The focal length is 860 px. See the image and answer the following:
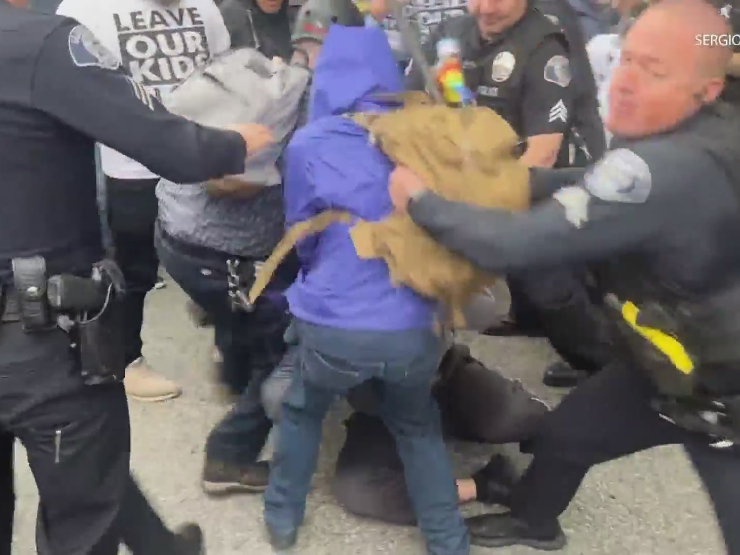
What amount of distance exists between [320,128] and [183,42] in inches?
41.8

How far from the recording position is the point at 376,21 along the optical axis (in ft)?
8.45

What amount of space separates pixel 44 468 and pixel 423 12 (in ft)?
7.74

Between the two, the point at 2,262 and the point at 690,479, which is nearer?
the point at 2,262

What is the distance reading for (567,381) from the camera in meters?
3.36

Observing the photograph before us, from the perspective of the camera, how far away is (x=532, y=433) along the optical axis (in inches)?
105

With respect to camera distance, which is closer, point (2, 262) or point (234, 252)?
point (2, 262)

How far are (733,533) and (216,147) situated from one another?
1.29m

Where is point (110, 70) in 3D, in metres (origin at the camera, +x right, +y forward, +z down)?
(-0.46, 1.51, -0.37)

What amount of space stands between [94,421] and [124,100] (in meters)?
0.62

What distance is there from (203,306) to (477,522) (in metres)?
1.04

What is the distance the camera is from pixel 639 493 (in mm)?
2710

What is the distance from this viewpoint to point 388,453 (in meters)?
2.65

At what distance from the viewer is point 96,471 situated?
1693mm

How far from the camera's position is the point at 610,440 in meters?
2.06

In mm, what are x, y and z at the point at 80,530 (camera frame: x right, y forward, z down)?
(-587, 1741, 513)

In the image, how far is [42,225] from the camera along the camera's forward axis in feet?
5.11

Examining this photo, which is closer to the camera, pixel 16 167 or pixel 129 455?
pixel 16 167

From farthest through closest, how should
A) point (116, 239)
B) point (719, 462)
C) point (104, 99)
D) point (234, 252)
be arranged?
point (116, 239) > point (234, 252) > point (719, 462) > point (104, 99)

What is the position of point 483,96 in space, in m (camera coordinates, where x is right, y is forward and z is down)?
(0.38, 2.93, -0.61)

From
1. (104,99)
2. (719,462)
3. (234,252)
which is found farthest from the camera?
(234,252)

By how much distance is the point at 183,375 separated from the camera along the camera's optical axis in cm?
345

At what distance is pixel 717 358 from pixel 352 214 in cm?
83
